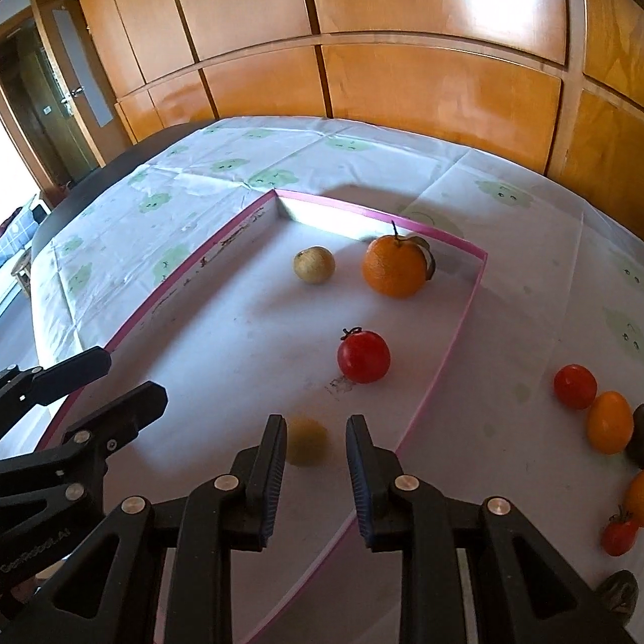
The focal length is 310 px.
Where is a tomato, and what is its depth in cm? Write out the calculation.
Position in the image: (362, 356)
Edges: (338, 349), (389, 364)
Size in pixels = sqrt((389 - 338)^2 + (364 - 349)^2) = 53 px
Physical size ≈ 2.8 cm
Depth = focal length * physical size / size in pixels = 310 * 2.8 / 53 = 16.4 cm
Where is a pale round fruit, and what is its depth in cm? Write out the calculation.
Position in the image: (315, 263)
Edges: (295, 272), (333, 259)
Size in pixels = sqrt((333 - 295)^2 + (272 - 259)^2) = 40 px
Physical size ≈ 2.7 cm
Depth = focal length * physical size / size in pixels = 310 * 2.7 / 40 = 20.9 cm
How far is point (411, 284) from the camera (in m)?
0.181
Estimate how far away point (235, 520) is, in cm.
7.1
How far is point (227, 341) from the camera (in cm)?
20.2
